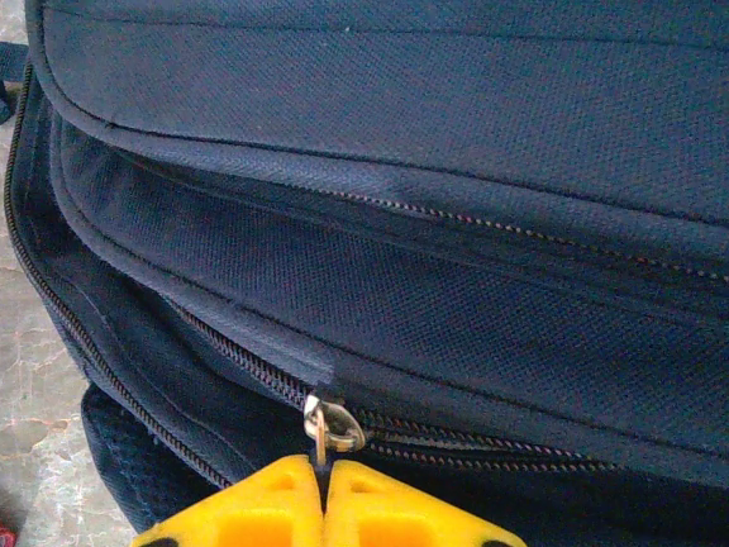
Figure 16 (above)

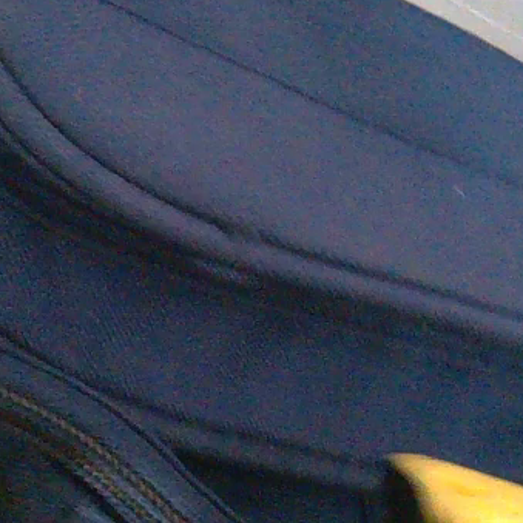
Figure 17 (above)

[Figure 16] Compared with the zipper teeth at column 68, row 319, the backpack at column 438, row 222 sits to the right in the photo.
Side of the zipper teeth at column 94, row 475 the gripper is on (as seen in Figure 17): right
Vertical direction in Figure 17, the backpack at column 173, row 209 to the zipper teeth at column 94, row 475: down.
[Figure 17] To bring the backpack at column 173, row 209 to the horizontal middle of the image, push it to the right.
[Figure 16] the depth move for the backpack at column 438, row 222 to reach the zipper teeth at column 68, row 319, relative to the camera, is farther
